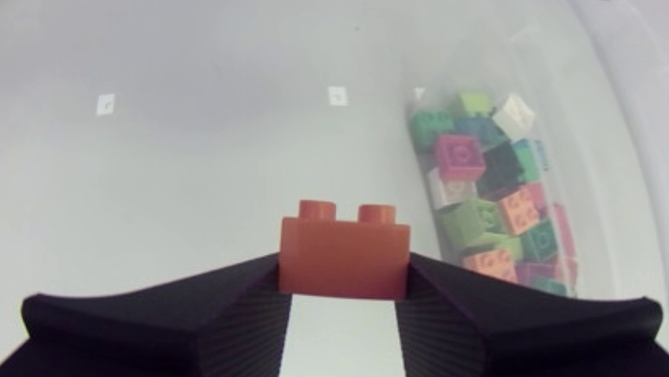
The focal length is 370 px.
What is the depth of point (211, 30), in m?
0.304
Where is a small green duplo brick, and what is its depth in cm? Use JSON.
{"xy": [536, 238], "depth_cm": 16.9}
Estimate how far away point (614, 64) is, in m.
0.248
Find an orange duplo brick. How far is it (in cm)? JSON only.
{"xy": [341, 255], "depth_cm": 8.0}
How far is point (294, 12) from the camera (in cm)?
33.5
